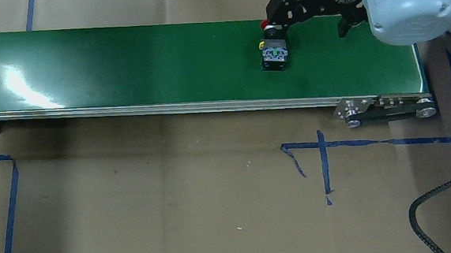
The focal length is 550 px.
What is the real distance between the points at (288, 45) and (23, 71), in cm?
42.1
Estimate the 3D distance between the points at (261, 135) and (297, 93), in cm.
9.3
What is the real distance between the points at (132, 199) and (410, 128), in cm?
45.4
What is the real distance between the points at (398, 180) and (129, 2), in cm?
55.3
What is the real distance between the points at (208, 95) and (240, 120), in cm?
9.0
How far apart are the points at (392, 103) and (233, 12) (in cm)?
32.1
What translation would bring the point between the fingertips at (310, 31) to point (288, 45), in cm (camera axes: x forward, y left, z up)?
4.6, 2.0, -1.0
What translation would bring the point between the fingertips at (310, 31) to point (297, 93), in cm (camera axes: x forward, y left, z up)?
2.0, 1.4, -8.9
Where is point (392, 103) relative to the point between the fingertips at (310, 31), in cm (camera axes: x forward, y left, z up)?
2.1, -13.0, -10.4
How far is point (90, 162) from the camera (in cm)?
88.1
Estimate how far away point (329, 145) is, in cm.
87.4
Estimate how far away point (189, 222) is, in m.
0.833
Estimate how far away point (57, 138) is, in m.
0.905
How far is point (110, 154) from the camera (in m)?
0.888
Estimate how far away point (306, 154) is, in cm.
86.8
